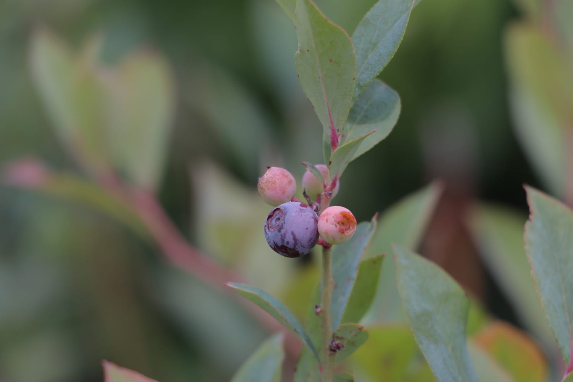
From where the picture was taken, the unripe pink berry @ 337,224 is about 6.6 inches away.
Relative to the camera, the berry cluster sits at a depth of 7.0 inches.
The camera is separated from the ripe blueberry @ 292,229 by 7.0 inches.
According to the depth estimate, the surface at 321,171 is 7.2 inches from the camera.
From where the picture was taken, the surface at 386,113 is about 7.3 inches away.
